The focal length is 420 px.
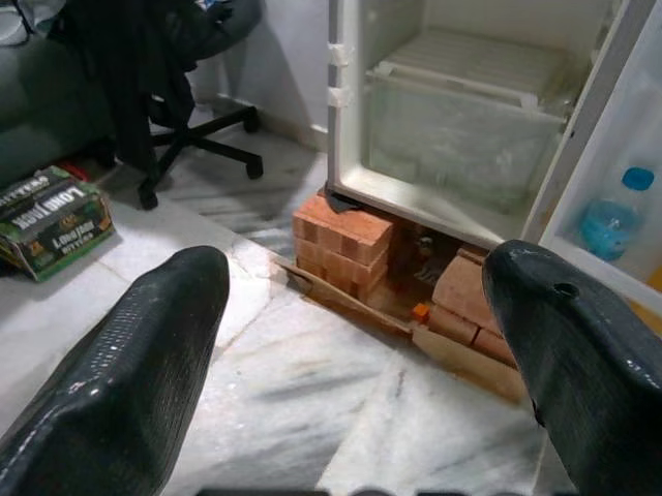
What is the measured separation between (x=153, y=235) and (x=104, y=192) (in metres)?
0.269

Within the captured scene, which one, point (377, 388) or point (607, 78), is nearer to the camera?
point (607, 78)

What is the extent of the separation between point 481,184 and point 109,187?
1064mm

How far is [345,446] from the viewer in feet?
2.443

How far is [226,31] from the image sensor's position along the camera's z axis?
3.336 ft

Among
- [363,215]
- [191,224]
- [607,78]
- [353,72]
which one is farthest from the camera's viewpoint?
[191,224]

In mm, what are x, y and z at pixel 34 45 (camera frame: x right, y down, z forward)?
(-761, -510, 1063)

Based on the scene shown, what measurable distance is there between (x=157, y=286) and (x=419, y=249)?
100.5 cm

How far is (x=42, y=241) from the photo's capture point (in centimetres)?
96.0

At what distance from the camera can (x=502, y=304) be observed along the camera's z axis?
9.0cm

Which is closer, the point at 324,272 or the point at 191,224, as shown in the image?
the point at 324,272

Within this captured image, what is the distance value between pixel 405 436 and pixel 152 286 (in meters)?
0.780

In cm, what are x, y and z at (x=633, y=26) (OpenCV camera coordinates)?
(29.3, -21.6, 41.1)

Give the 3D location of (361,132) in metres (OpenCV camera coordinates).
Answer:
(0.056, -0.238, 0.876)

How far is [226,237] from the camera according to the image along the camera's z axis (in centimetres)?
111.9

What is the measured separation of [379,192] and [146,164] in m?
0.597

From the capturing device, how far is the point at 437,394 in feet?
2.664

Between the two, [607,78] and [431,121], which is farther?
[431,121]

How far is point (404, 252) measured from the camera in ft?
3.296

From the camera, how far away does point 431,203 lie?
849mm

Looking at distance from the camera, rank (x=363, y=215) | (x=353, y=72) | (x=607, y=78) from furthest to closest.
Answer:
1. (x=363, y=215)
2. (x=353, y=72)
3. (x=607, y=78)

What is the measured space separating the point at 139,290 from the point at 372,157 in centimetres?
87.3

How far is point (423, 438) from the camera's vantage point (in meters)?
0.754
